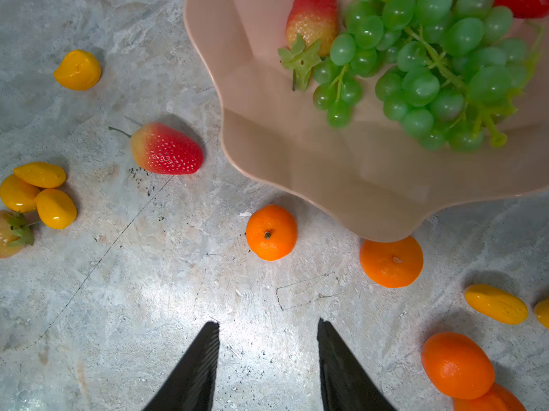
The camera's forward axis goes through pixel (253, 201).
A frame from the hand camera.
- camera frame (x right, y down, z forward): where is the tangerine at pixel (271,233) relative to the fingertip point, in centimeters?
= (0.5, -2.9, 8.1)
